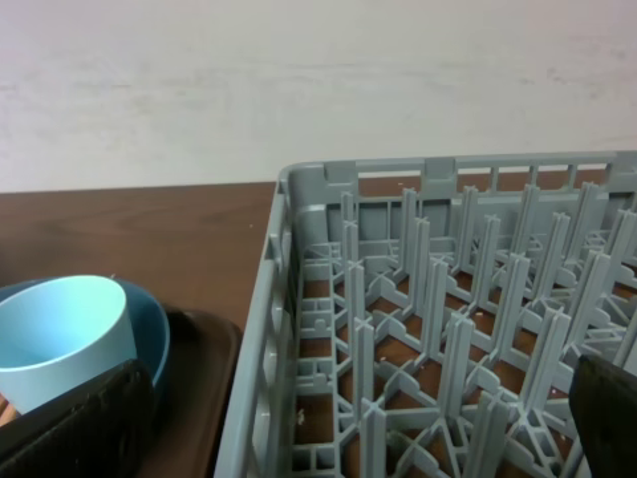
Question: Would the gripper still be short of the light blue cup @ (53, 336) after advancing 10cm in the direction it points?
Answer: yes

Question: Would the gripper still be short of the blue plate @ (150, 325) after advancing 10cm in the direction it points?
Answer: yes

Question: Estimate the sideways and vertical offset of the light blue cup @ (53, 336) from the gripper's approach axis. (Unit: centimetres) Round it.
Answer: 19cm left, 10cm down

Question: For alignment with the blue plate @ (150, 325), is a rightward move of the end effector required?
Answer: no

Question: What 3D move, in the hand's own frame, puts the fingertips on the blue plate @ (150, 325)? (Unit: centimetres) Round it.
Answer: 14cm left, 11cm down, 17cm forward

